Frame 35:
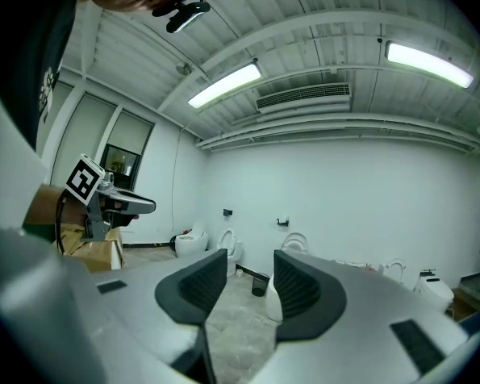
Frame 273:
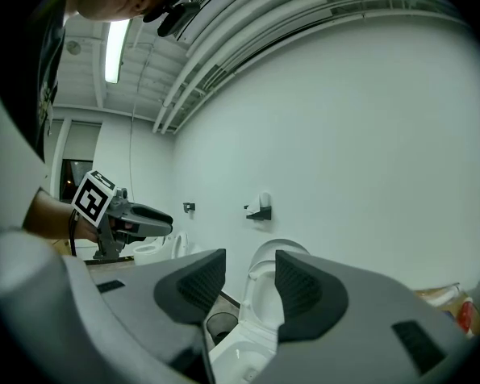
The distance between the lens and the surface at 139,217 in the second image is twenty centimetres.
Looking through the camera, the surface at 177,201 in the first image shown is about two hundred seventy-eight centimetres away.
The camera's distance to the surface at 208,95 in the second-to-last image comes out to one hundred forty-two centimetres.
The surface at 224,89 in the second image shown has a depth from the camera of one hundred twenty-seven centimetres.
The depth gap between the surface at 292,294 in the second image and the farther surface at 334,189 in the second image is forty-eight centimetres.
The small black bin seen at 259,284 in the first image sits one hundred forty-six centimetres from the camera.
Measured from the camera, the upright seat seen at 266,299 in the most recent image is fifty-three centimetres away.
